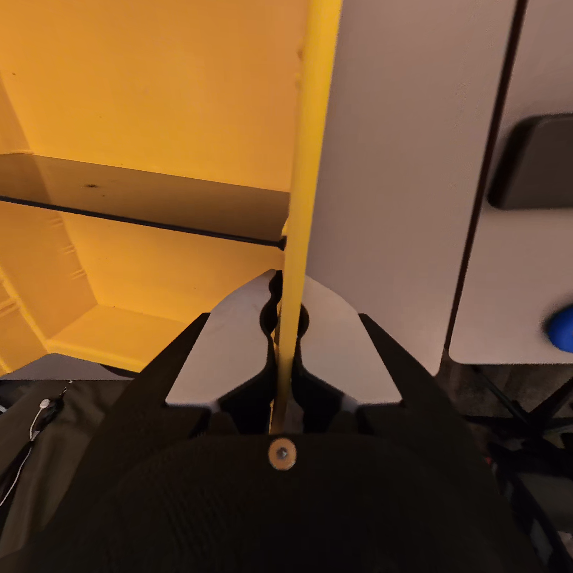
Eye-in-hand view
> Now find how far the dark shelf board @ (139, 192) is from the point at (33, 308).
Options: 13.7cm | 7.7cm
13.7cm
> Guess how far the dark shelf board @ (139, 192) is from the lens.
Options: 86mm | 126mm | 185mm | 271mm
126mm
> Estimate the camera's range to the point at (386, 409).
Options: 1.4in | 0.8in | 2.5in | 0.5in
2.5in
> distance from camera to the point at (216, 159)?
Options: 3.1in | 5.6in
5.6in
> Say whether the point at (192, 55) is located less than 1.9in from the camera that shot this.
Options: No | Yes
No
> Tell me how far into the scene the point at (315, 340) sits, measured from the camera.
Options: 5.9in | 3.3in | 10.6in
3.3in
